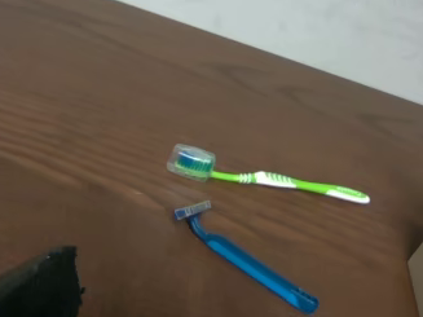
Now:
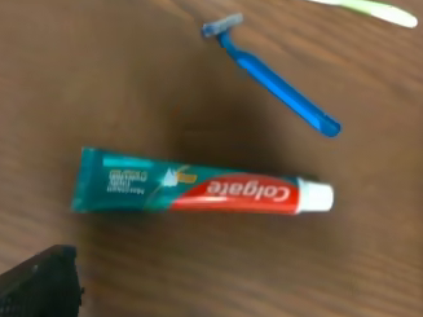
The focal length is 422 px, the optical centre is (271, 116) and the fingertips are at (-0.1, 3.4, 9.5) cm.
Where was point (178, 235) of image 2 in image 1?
out of view
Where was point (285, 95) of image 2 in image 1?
[258, 273]
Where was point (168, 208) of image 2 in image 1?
out of view
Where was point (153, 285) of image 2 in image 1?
out of view
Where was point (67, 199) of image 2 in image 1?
out of view
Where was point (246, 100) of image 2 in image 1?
[220, 283]
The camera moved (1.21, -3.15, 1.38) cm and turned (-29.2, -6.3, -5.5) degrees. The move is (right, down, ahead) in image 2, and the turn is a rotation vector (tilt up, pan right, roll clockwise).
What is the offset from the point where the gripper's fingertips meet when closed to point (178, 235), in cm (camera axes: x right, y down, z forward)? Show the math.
Match in image 1: out of view, so can't triangulate
Depth ≈ 23.5 cm
Right of the camera = (x − centre x) × depth ÷ focal length = (178 − 271) × 23.5 ÷ 422 = -5.2 cm
Down from the camera = (y − centre y) × depth ÷ focal length = (235 − 116) × 23.5 ÷ 422 = 6.6 cm
From the fingertips = (right, down, depth) − fingertips = (-5.2, 6.6, 23.5) − (-0.1, 3.4, 9.5) = (-5.1, 3.2, 14.0) cm
Between the fingers? no
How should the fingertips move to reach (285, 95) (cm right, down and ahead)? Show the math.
Match in image 1: (258, 273)
Lens distortion: small
Without the rotation = (258, 273) rotated by (29.2, 6.3, 5.5) degrees = (301, 51)
Disparity in y = 51 − 95 = -44 px
Pixels from centre = 51 − 116 = -65 px
Depth = (focal length × move down − pixels from centre × move ahead) ÷ disparity = (422 × (-3.15) − (-65) × 1.38) ÷ (-44) = (-1329.3 − (-89.7)) ÷ (-44) = -1239.6 ÷ (-44) = 28.2 cm
Right of the camera = (x − centre x) × depth ÷ focal length = (285 − 271) × 28.2 ÷ 422 = 0.9 cm
Down from the camera = (y − centre y) × depth ÷ focal length = (95 − 116) × 28.2 ÷ 422 = -1.4 cm
From the fingertips = (right, down, depth) − fingertips = (0.9, -1.4, 28.2) − (-0.1, 3.4, 9.5) = (1.0, -4.8, 18.7) cm
Between the fingers? no
